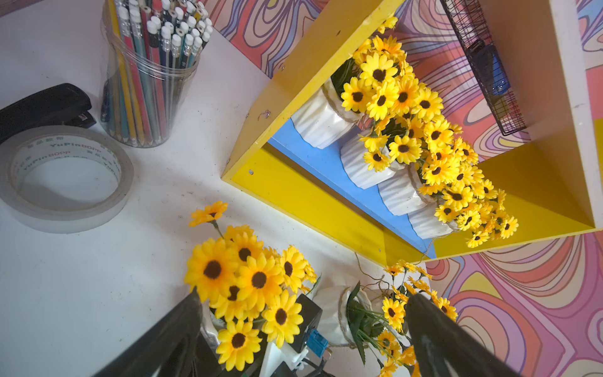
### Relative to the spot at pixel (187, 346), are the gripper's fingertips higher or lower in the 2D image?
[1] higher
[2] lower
[1] higher

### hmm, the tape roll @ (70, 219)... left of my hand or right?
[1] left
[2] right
[1] left

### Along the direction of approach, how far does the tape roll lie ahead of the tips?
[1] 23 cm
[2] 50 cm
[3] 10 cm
[3] 10 cm

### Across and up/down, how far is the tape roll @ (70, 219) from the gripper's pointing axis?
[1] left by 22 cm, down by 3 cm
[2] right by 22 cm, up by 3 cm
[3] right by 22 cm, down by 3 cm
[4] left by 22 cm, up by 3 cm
[1] left by 22 cm, down by 3 cm

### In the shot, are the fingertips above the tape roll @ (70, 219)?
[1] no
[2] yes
[1] no

